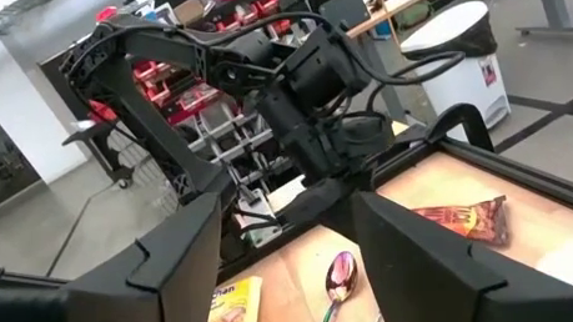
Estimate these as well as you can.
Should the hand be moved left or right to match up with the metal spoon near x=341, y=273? right
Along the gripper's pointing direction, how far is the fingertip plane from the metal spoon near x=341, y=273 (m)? about 0.307 meters
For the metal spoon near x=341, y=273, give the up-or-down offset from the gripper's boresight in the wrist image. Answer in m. down 0.272 meters
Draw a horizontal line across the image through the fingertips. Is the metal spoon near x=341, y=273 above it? no
